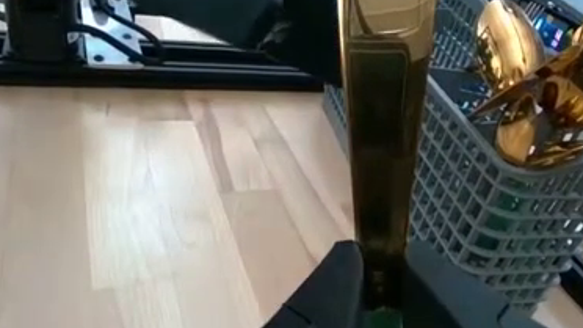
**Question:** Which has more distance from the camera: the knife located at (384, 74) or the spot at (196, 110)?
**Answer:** the spot at (196, 110)

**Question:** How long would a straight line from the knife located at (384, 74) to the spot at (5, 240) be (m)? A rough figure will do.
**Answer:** 0.32 m

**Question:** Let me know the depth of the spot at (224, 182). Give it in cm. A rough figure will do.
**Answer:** 42 cm

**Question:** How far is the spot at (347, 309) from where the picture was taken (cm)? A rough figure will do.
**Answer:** 7 cm

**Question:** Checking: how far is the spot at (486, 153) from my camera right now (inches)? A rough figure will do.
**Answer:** 11 in

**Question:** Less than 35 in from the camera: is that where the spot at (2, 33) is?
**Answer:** yes

